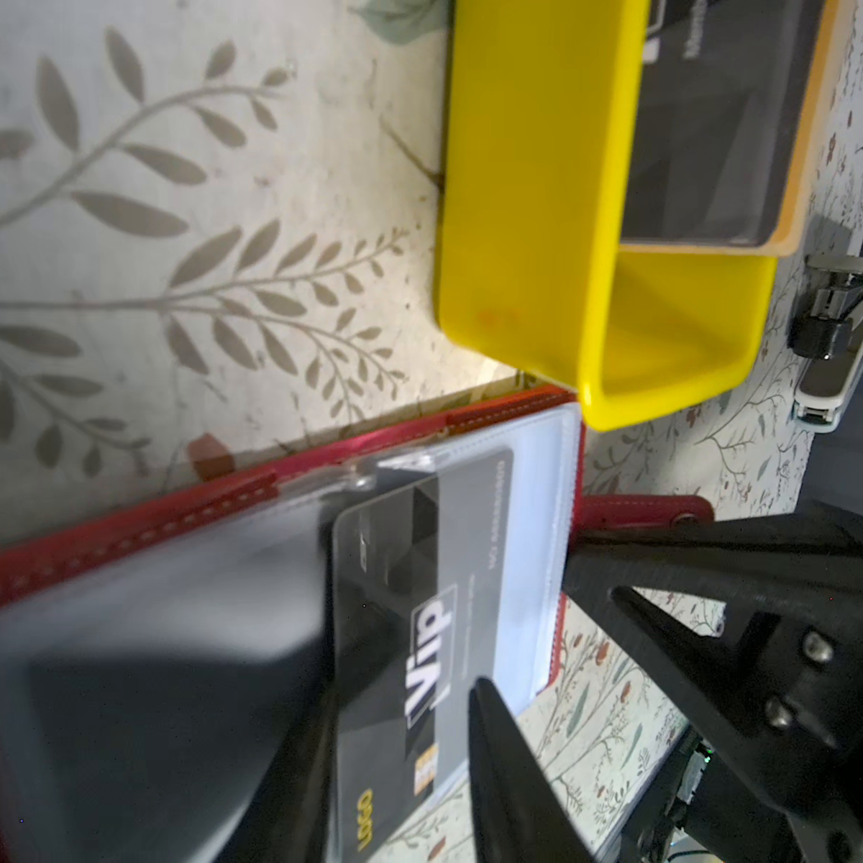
Q: Would the gripper fingertips undershoot the yellow tray at (549, 94) given a forward move of 1 centimeter?
a: Yes b: No
A: a
Q: Determine whether the gripper fingers lie to the left or right of the yellow tray at (549, 94) in image coordinates.
a: right b: left
A: b
